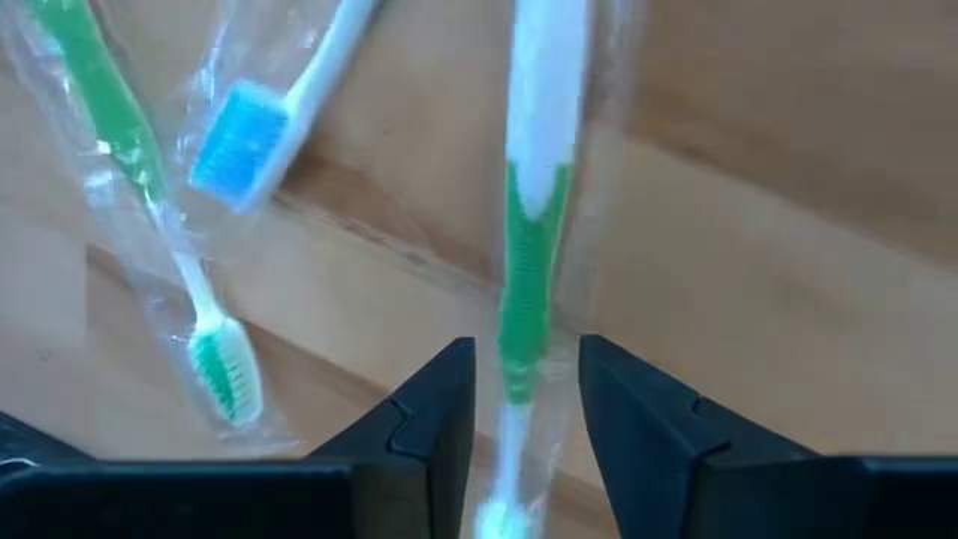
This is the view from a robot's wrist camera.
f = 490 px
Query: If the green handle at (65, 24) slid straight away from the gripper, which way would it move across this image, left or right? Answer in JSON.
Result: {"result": "left"}
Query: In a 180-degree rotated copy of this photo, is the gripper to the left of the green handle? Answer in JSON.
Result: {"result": "yes"}
